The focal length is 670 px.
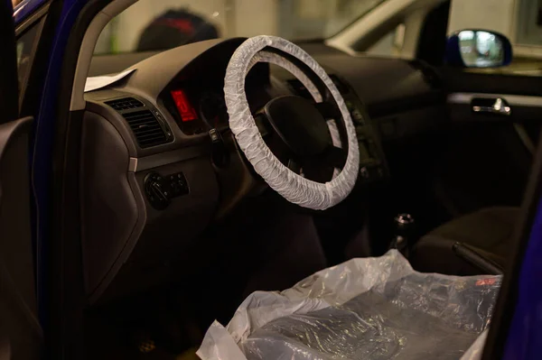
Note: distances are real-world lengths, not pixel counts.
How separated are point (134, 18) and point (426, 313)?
2.02 m

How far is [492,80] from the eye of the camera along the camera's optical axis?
2609 mm

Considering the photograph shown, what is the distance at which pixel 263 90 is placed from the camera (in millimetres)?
1932

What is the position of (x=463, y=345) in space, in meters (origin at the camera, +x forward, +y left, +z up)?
(1.45, -0.42, -0.36)

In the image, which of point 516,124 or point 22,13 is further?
point 516,124

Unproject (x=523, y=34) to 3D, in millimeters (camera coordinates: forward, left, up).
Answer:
(2713, -1024, 590)

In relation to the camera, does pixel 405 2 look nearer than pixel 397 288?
No

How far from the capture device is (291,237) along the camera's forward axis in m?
2.23

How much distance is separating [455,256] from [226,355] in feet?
2.62

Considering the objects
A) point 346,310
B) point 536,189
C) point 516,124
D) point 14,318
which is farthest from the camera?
point 516,124

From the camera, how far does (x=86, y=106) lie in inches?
62.7

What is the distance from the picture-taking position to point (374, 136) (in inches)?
89.6

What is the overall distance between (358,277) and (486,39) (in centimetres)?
137

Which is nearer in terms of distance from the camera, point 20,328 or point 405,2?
point 20,328

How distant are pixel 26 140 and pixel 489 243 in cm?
132

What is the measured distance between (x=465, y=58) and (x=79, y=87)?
173 cm

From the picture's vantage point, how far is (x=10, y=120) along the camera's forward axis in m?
1.27

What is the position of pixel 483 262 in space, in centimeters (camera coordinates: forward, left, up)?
(178, -57, -22)

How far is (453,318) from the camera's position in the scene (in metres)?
1.56

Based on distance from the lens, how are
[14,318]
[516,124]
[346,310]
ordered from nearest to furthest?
[14,318] < [346,310] < [516,124]

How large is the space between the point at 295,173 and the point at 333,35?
153 cm

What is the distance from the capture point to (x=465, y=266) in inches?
72.1

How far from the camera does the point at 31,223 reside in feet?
4.74
